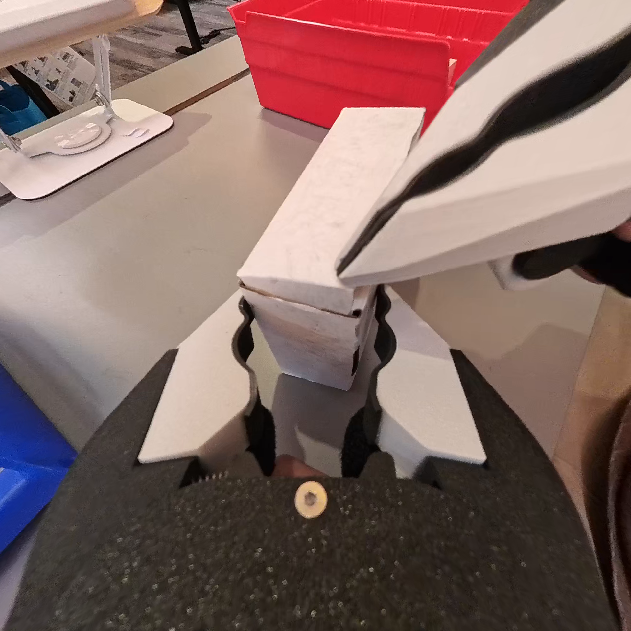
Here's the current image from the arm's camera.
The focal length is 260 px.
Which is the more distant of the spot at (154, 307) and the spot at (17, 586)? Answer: spot at (154, 307)
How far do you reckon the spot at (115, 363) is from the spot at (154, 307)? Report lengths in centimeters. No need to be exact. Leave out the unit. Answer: 5
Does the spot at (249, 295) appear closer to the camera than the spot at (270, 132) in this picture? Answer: yes
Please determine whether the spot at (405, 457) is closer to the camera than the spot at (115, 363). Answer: yes
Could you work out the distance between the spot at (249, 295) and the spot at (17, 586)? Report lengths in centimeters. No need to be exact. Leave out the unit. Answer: 21
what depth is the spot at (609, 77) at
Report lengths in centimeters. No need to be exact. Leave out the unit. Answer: 7
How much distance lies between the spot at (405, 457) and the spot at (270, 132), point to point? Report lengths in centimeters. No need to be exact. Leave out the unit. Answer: 43
